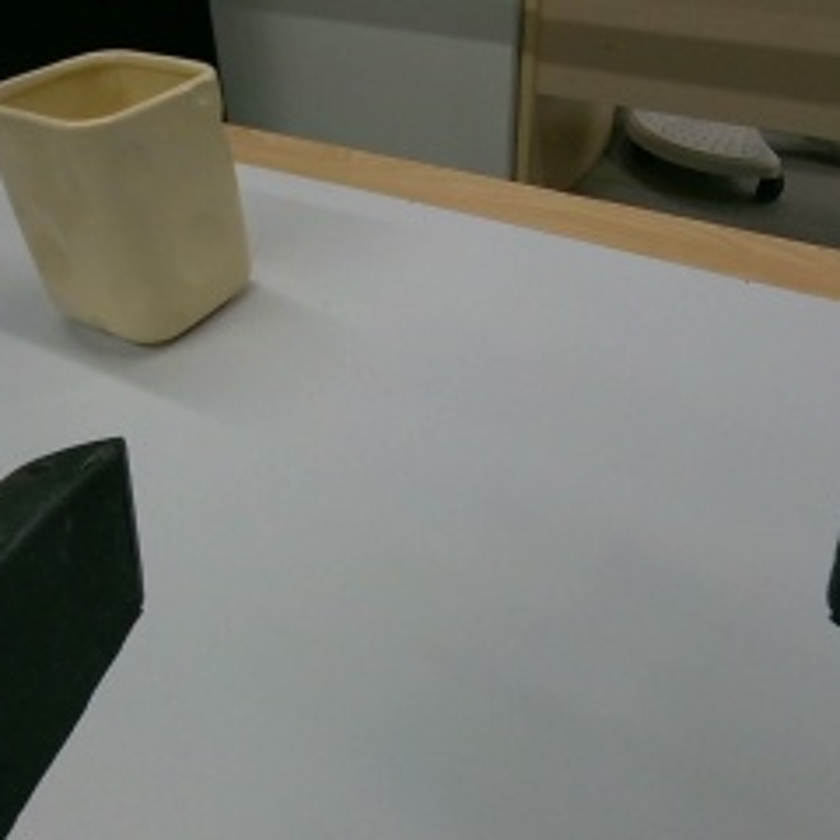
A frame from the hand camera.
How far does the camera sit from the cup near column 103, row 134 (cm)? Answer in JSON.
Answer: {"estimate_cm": 29}
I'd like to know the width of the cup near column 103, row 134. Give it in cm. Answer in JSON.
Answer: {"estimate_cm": 10}
